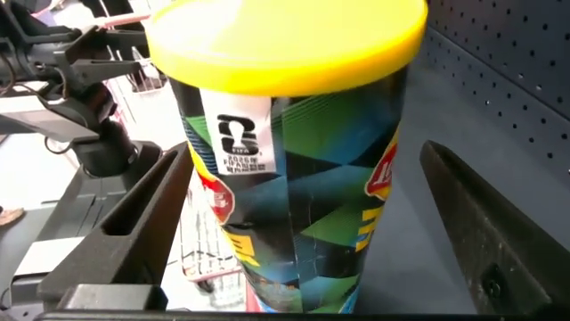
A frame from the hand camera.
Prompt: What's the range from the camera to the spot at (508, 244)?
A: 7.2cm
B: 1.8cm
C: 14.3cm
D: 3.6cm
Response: A

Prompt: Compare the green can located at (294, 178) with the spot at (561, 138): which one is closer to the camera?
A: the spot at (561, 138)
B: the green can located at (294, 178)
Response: B

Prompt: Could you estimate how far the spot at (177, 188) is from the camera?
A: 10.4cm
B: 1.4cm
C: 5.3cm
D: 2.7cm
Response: A

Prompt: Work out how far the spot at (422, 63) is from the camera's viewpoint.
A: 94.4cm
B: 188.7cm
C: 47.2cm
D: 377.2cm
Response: C

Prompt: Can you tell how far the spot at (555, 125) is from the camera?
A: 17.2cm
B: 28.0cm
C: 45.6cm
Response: B

